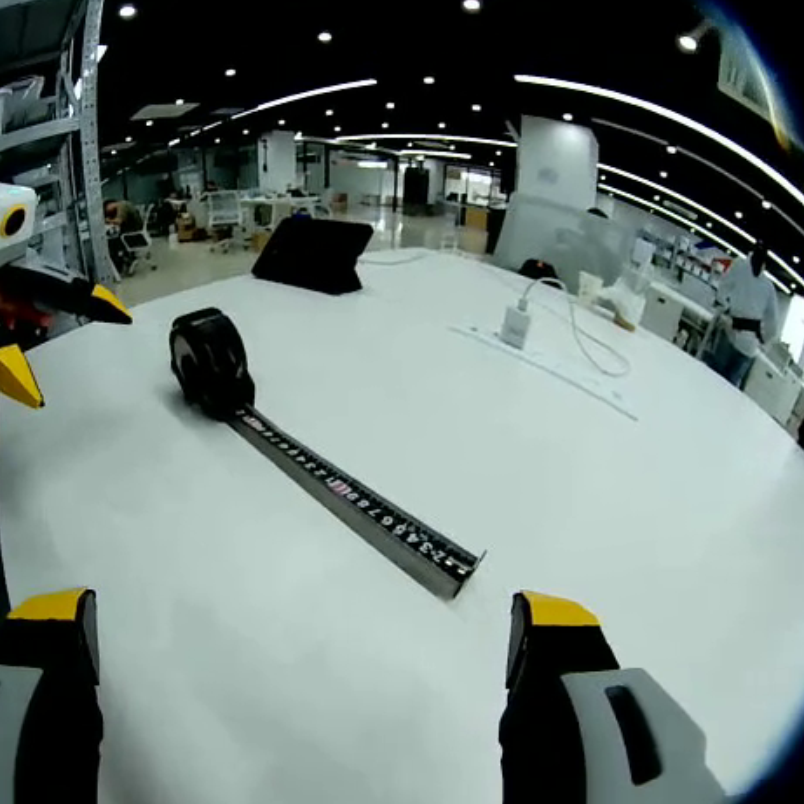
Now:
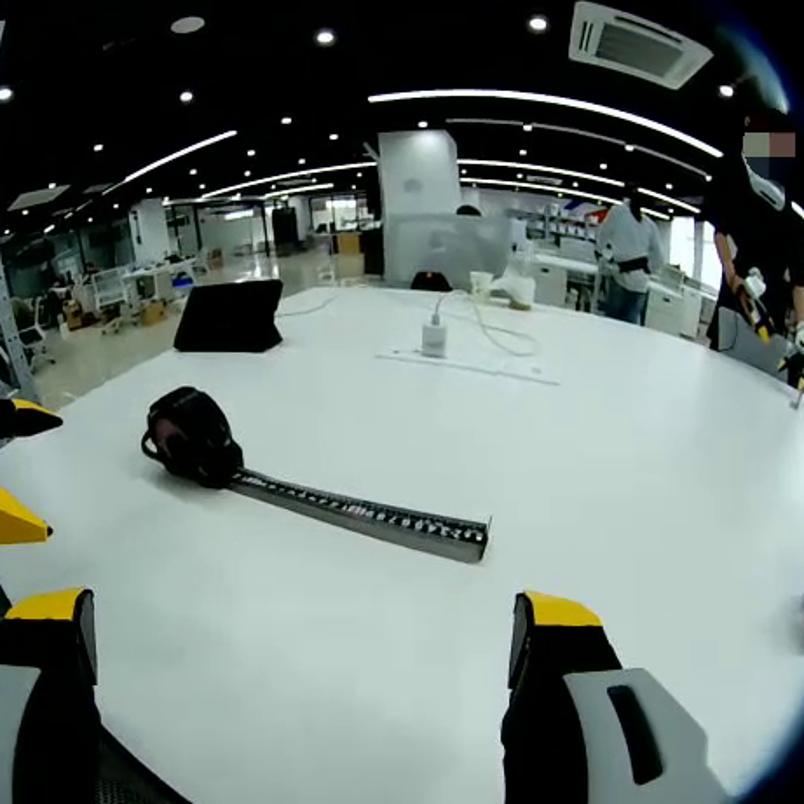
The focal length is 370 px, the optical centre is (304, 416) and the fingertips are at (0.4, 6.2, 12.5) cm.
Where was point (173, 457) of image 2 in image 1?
[185, 378]
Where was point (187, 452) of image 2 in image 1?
[196, 375]
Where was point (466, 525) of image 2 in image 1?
[453, 551]
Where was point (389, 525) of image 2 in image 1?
[369, 518]
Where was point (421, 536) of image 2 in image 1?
[398, 544]
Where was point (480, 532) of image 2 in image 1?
[466, 565]
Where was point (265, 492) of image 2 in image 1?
[261, 438]
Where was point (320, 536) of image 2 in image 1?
[300, 506]
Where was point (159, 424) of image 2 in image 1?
[177, 341]
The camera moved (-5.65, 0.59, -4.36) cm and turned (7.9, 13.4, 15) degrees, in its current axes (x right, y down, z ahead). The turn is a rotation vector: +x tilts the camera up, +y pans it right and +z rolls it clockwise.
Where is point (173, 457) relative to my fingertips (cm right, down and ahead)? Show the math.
In image 1: (185, 378)
Lens distortion: small
Corrected for the turn = (185, 378) rotated by (-7.9, -13.4, -15) degrees = (81, 475)
Parallax in x = 81 - 173 = -92 px
Pixels from centre = 81 - 304 = -223 px
Depth = (focal length * move right - pixels from centre * move ahead) / parallax = (370 * (-5.65) - (-223) * (-4.36)) / (-92) = (-2090.5 - 972.28) / (-92) = -3062.78 / (-92) = 33.3 cm
Right of the camera: about -12.4 cm
Down from the camera: about 3.9 cm
Offset = (right, down, depth) - fingertips = (-12.4, 3.9, 33.3) - (0.4, 6.2, 12.5) = (-12.8, -2.3, 20.8) cm
Is that point where the fingertips would close? no
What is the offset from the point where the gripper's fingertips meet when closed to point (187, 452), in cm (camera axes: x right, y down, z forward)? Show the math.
In image 1: (196, 375)
Lens distortion: small
Corrected for the turn = (196, 375) rotated by (-7.9, -13.4, -15) degrees = (93, 469)
Parallax in x = 93 - 187 = -94 px
Pixels from centre = 93 - 304 = -211 px
Depth = (focal length * move right - pixels from centre * move ahead) / parallax = (370 * (-5.65) - (-211) * (-4.36)) / (-94) = (-2090.5 - 919.96) / (-94) = -3010.46 / (-94) = 32.0 cm
Right of the camera: about -10.5 cm
Down from the camera: about 3.3 cm
Offset = (right, down, depth) - fingertips = (-10.5, 3.3, 32.0) - (0.4, 6.2, 12.5) = (-10.9, -2.9, 19.5) cm
Is that point where the fingertips would close? no
